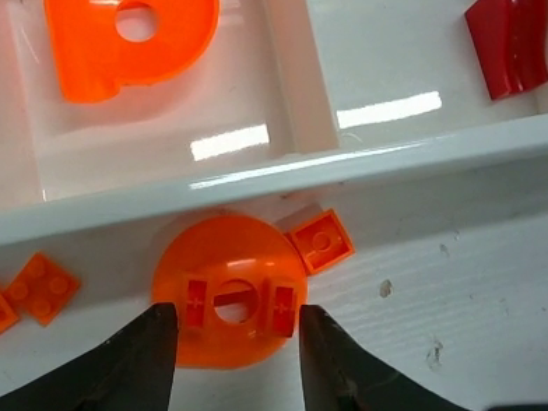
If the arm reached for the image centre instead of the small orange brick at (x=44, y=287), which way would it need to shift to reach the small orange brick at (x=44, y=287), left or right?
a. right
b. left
b.
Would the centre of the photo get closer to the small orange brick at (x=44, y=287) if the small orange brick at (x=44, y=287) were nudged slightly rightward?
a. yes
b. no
a.
